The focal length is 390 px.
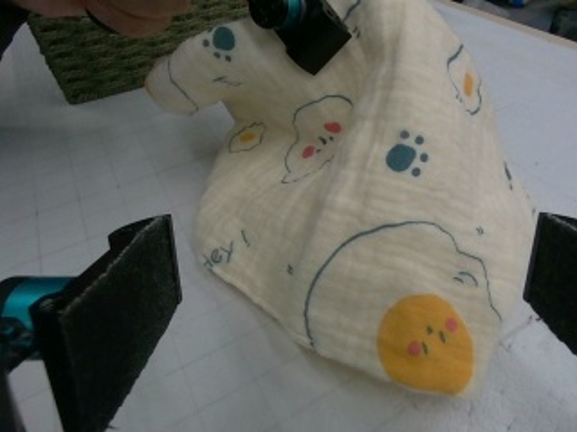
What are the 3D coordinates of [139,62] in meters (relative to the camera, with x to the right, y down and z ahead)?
(-0.126, -0.132, 0.340)

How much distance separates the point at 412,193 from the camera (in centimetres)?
13.9

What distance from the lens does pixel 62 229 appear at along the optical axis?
0.228 metres

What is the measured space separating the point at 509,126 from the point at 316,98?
17.9cm

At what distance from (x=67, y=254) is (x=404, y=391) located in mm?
181

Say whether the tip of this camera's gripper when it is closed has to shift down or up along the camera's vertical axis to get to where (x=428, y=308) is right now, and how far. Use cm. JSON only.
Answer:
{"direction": "down", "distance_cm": 2.6}

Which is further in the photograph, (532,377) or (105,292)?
(532,377)

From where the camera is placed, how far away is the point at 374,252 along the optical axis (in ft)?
0.455

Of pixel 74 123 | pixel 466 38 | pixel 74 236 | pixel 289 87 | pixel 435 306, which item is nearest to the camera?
pixel 435 306

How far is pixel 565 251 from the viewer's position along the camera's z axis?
76mm

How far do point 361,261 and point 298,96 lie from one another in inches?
3.38

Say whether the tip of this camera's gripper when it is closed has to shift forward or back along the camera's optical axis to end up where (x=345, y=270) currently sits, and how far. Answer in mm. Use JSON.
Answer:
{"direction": "forward", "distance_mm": 30}

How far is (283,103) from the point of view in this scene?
7.41 inches

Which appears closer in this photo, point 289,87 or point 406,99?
point 406,99

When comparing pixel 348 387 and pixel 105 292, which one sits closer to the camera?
pixel 105 292

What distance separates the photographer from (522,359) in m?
0.155

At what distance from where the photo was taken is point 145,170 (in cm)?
26.5

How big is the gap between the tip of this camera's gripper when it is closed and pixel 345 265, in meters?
0.033

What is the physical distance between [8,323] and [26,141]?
28.5 centimetres

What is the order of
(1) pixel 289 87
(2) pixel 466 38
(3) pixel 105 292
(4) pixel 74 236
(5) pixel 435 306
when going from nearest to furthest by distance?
(3) pixel 105 292, (5) pixel 435 306, (1) pixel 289 87, (4) pixel 74 236, (2) pixel 466 38

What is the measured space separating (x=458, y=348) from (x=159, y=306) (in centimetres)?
10.1

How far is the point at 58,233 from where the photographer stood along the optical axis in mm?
227

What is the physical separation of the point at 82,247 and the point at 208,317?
0.291ft

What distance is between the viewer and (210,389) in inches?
6.14

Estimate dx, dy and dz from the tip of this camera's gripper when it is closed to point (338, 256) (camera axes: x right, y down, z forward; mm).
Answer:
(3, 9, 32)

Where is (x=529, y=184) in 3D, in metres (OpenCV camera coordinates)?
(0.147, -0.019, 0.230)

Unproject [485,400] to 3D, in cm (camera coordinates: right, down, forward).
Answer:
(7.5, 7.0, 14.4)
